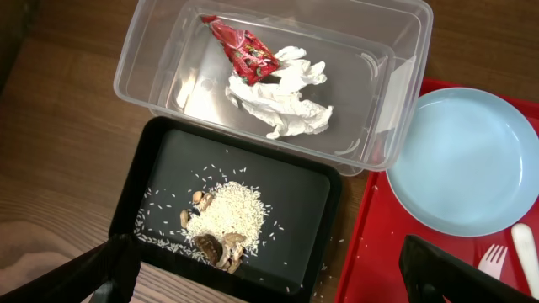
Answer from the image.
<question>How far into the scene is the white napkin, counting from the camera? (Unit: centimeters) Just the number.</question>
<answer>34.9</answer>
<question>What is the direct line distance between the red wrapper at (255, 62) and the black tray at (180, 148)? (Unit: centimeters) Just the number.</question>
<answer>16.0</answer>
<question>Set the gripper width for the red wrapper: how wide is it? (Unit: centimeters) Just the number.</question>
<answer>4.4</answer>
